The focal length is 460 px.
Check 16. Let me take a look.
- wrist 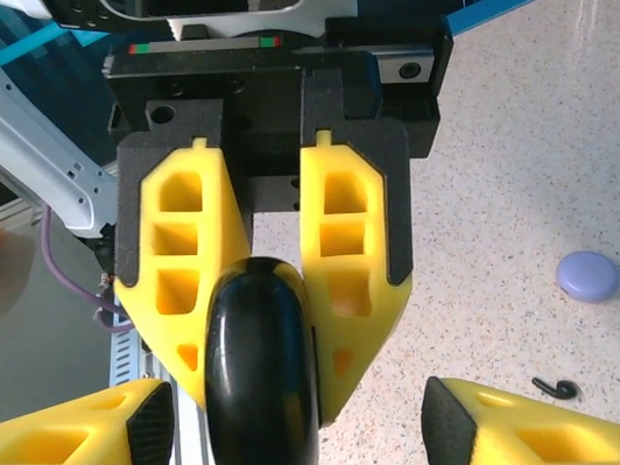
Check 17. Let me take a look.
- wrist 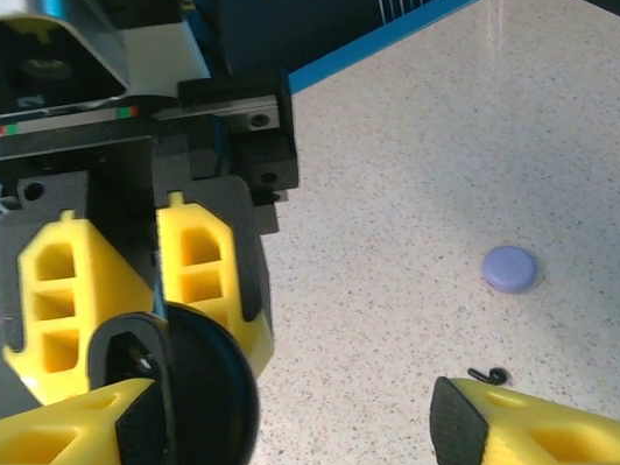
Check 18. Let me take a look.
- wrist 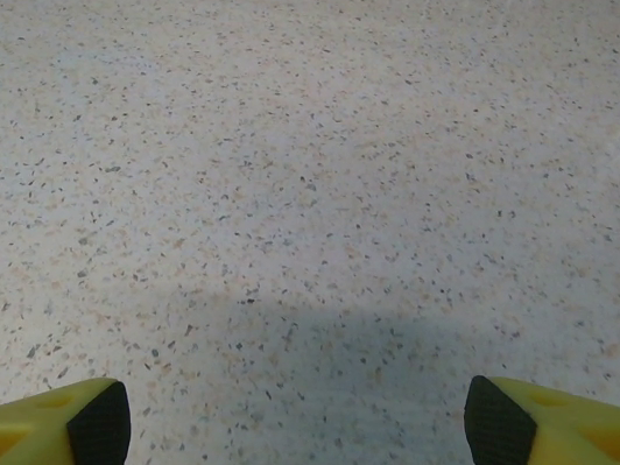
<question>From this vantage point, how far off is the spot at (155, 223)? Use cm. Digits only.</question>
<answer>21</answer>
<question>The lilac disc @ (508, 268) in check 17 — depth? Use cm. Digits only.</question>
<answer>45</answer>
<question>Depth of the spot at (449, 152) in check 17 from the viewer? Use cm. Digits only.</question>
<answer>58</answer>
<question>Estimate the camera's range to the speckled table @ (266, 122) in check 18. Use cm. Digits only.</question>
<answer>26</answer>
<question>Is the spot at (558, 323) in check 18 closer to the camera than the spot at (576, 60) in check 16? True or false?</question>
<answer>True.</answer>
